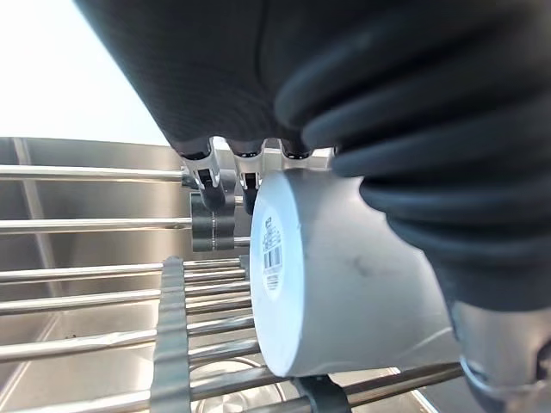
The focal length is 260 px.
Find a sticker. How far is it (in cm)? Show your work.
Location: (272, 251)
Edges: (271, 214), (273, 298)
Apparent size = √((273 − 271)² + (298 − 214)²) = 84 px
Real size ≈ 3.2 cm
Distance from the camera = focal length × real size ÷ apparent size = 260 × 3.2 ÷ 84 = 9.9 cm
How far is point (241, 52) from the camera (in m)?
0.055
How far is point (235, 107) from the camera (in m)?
0.073
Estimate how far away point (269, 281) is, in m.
0.101
